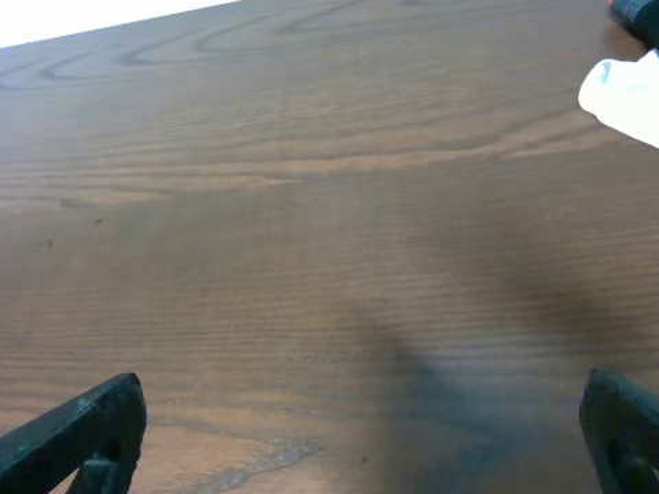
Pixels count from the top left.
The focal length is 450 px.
[INFO] farther from camera (the spot at pixel (283, 380) vs the spot at pixel (169, 143)): The spot at pixel (169, 143)
[INFO] further back: the spot at pixel (547, 463) or the spot at pixel (50, 254): The spot at pixel (50, 254)
[INFO] closer to viewer the spot at pixel (8, 365) vs the spot at pixel (585, 412): The spot at pixel (585, 412)
[INFO] camera depth of the spot at pixel (501, 103): 322 millimeters
[INFO] the spot at pixel (169, 143) distance from the spot at pixel (585, 412): 378 millimeters
[INFO] direct distance the spot at pixel (50, 254)–the spot at pixel (547, 463): 343 millimeters
